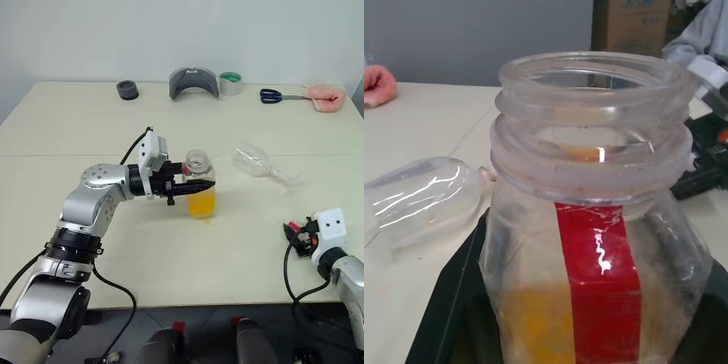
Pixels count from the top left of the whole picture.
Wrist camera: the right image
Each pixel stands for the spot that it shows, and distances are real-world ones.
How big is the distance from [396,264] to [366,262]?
0.028 m

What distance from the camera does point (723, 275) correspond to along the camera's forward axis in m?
0.066

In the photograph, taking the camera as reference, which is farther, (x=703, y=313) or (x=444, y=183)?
(x=444, y=183)

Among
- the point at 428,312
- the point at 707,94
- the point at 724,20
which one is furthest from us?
the point at 724,20

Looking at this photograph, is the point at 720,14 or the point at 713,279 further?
the point at 720,14

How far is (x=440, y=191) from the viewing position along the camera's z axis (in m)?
0.247

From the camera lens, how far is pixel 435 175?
0.249m

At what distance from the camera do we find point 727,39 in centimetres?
88.9

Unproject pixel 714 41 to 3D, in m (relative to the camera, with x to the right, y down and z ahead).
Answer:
(0.513, -0.429, 0.898)

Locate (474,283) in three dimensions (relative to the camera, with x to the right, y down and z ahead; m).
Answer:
(-0.015, 0.021, 0.062)

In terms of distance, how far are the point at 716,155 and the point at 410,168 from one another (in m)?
0.249

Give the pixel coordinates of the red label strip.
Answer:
[595,265]

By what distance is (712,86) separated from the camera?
8.29 inches

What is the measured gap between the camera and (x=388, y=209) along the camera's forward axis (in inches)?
9.04

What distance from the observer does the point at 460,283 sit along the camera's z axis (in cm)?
6.3

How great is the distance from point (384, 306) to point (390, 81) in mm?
499

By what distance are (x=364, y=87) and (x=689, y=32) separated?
0.904m

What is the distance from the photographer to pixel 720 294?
0.062 metres
